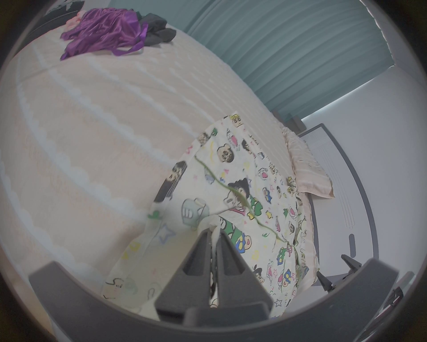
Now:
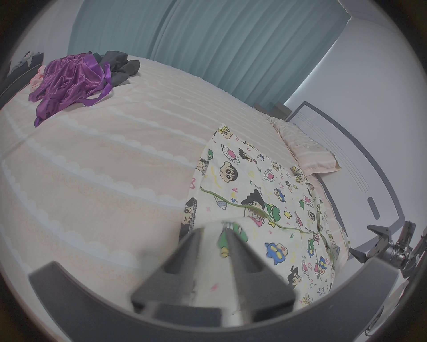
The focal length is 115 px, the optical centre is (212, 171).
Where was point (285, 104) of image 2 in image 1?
[302, 120]
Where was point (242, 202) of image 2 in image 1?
[229, 184]
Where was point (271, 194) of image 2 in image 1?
[259, 190]
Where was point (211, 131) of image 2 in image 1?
[223, 114]
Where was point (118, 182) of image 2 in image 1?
[121, 124]
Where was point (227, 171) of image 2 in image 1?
[224, 152]
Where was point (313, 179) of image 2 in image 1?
[304, 197]
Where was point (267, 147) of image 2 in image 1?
[270, 150]
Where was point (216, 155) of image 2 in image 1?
[219, 135]
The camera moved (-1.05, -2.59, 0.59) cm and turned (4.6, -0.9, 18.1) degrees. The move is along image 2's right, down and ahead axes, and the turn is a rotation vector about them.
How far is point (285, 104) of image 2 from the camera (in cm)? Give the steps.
Match in image 1: (302, 120)
Lens distortion: too large to triangulate
Depth ≈ 130.1 cm
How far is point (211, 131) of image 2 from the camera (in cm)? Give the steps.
Match in image 1: (223, 114)
Lens distortion: small
Corrected for the turn = (223, 114) rotated by (-4.6, 0.9, -18.1) degrees = (208, 124)
Disparity in y = 124 − 131 = -7 px, too small to triangulate
Depth ≈ 30.3 cm
